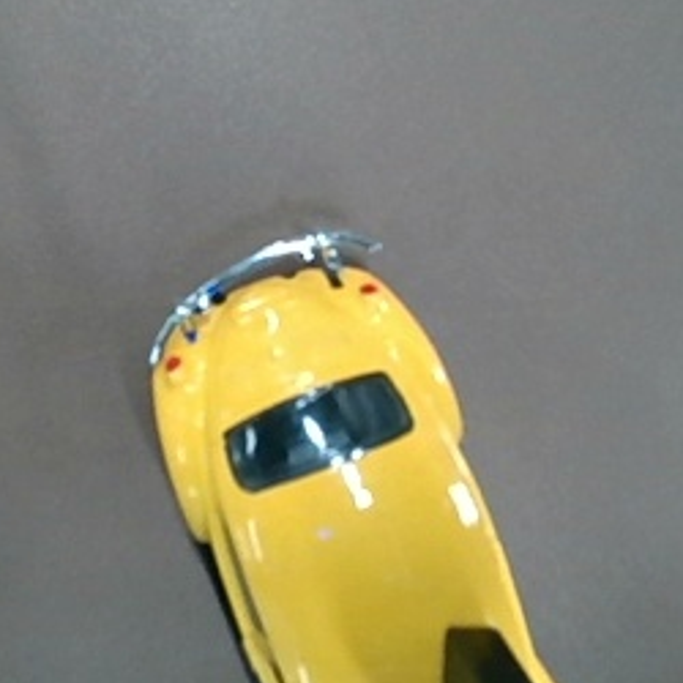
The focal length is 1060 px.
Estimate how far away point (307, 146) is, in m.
0.18
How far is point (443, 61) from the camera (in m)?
0.18
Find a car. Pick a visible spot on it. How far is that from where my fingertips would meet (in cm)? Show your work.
Where the fingertips would meet: at (144, 646), depth ~ 16.4 cm
Car: at (307, 419), depth ~ 15.3 cm
Ahead = object depth - fingertip depth = 15.3 - 16.4 = -1.1 cm
Right of the fingertips ~ 2.4 cm
Down from the fingertips ~ -3.7 cm
Straight-line distance = sqrt(ahead**2 + right**2 + down**2) = sqrt((-1.1)**2 + 2.4**2 + (-3.7)**2) = 4.5 cm
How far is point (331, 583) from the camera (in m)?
0.15
